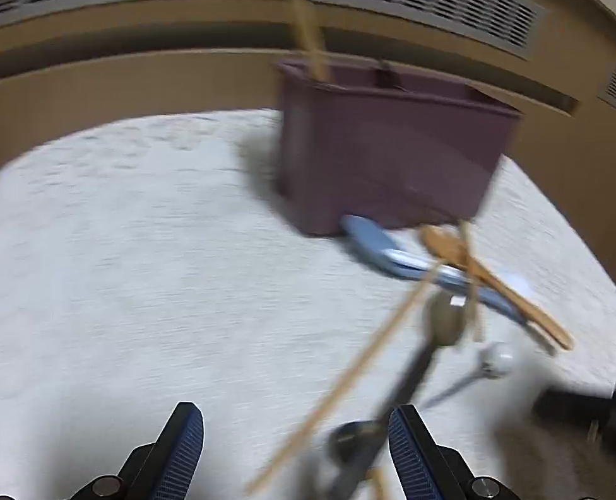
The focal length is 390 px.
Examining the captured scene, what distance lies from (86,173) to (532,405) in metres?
0.371

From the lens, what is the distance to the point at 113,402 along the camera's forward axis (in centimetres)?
15.7

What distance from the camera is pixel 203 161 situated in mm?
314

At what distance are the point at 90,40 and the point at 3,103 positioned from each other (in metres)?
0.101

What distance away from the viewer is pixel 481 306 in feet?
0.824

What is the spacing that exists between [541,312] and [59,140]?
43.0cm

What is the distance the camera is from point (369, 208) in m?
0.263

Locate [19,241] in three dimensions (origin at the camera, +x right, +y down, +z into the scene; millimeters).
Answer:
(-203, -14, 221)

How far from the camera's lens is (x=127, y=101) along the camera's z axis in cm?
31.3

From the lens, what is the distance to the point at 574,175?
1.854 ft

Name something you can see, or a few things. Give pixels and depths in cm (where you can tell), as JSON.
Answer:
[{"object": "wooden spoon", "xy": [495, 285], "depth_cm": 25.8}, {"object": "purple utensil bin", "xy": [387, 159], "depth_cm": 23.8}, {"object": "blue spoon", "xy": [394, 260], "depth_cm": 25.2}, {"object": "black-handled metal spoon", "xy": [387, 411]}]

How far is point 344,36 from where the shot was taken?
13.26 inches

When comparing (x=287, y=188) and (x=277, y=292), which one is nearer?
(x=277, y=292)

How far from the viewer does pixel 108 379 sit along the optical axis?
0.165m

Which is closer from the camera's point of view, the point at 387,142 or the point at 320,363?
the point at 320,363

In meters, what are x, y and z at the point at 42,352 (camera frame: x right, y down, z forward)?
(-0.141, 0.049, 0.166)

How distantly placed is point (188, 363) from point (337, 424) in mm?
79

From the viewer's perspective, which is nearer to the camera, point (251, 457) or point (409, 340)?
point (251, 457)
